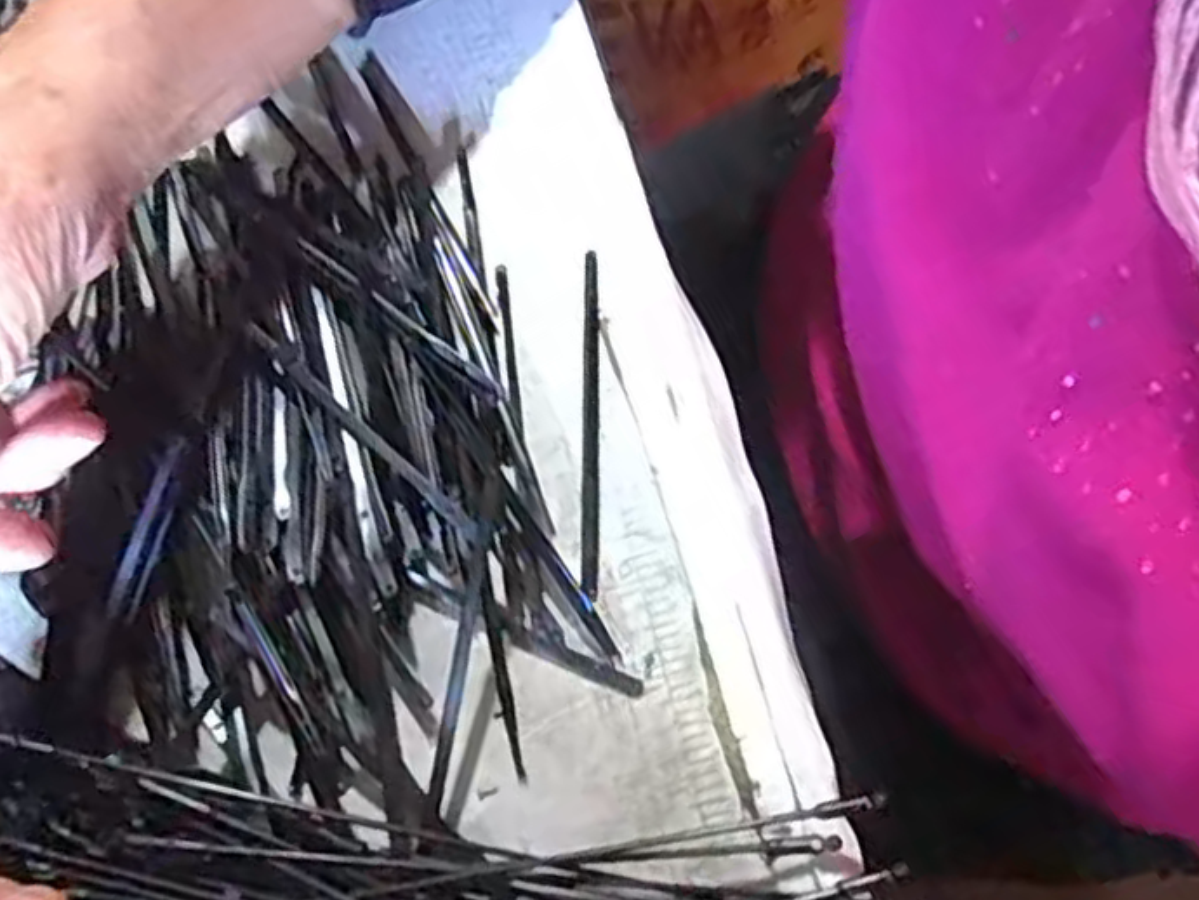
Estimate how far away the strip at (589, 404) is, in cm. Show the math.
Edges: (591, 251), (589, 598)
Real size: about 9.6 cm
Size in pixels = sqrt((591 - 589)^2 + (598 - 251)^2) = 347 px
Focal length: about 1050 px
Distance = focal length * real size / size in pixels = 1050 * 9.6 / 347 = 29.0 cm
